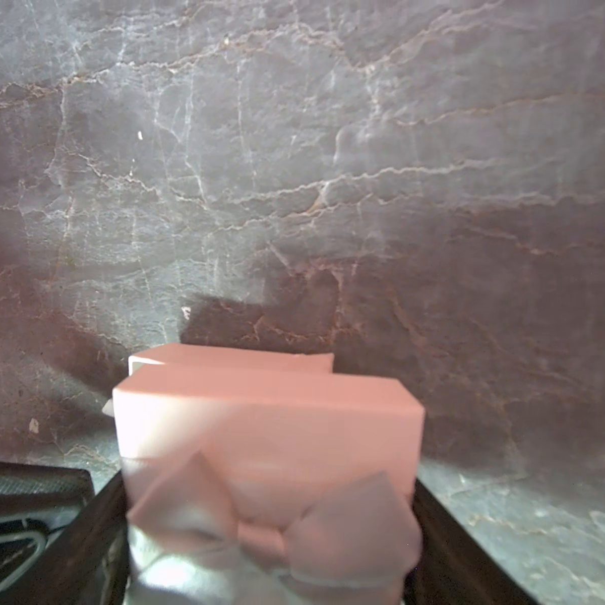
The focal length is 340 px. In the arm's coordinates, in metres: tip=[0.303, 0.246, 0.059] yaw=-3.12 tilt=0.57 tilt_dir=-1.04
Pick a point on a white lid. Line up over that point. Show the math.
White lid: at (267, 418)
Going straight down, the gripper lands at: (259, 489)
Gap right in the image ≈ 0.007 m
Gap up in the image ≈ 0.024 m
Image right, in the arm's axes = (cos(yaw), sin(yaw)) = (cos(-3.12), sin(-3.12)) = (-1.000, -0.022)
Image up, in the arm's axes = (-sin(yaw), cos(yaw)) = (0.022, -1.000)
Move = gap right · image right + gap up · image up = 0.007 · (-1.000, -0.022) + 0.024 · (0.022, -1.000) = (-0.006, -0.024) m
New position = tip + move = (0.303, 0.246) + (-0.006, -0.024) = (0.297, 0.222) m
Length of the move = √((-0.006)² + (-0.024)²) = 0.025 m
Lined up to begin with (within 0.02 m)? 0.025 ≥ 0.02, so no
